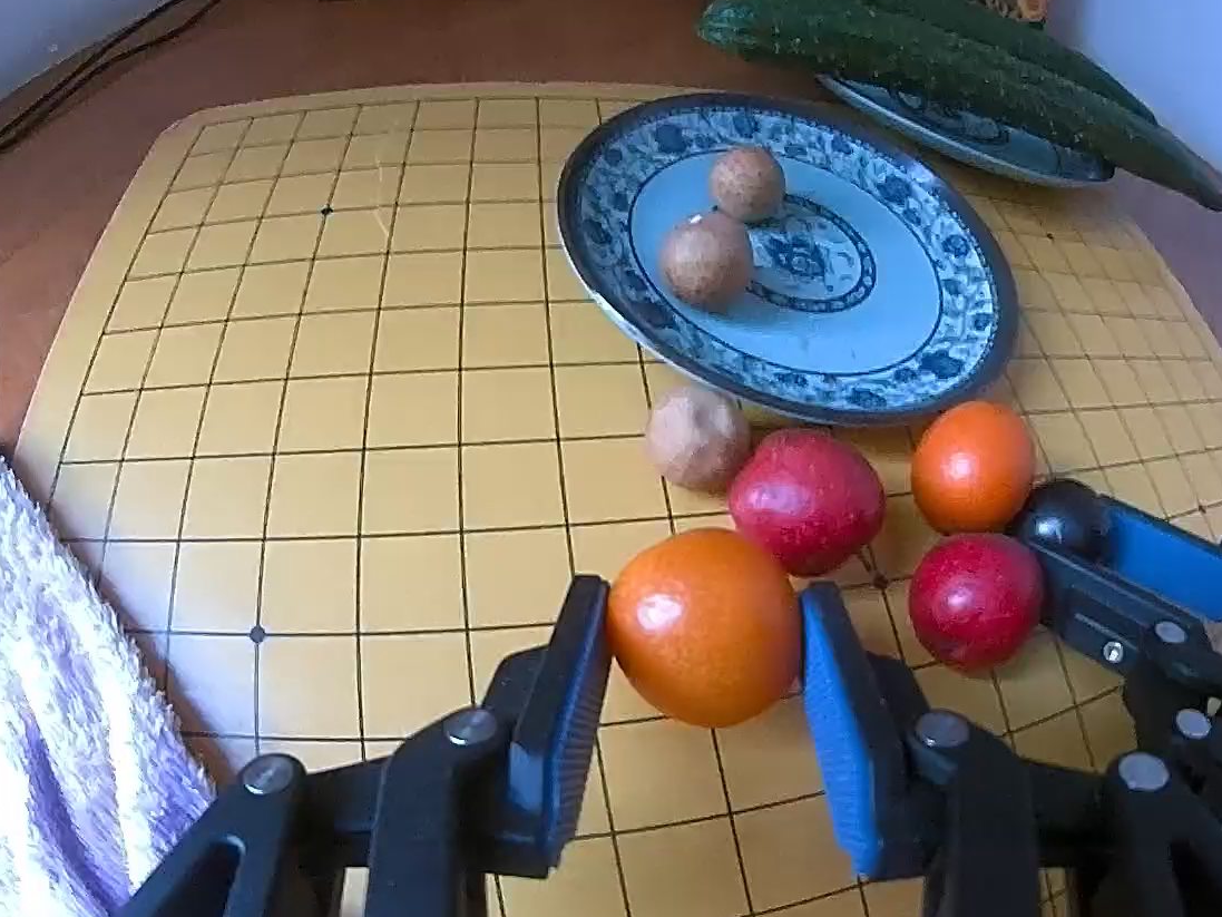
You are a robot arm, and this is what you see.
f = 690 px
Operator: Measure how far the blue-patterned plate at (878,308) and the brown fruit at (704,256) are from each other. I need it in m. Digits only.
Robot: 0.064
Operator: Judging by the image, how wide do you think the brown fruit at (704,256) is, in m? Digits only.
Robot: 0.024
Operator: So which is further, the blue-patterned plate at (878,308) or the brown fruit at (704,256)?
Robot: blue-patterned plate
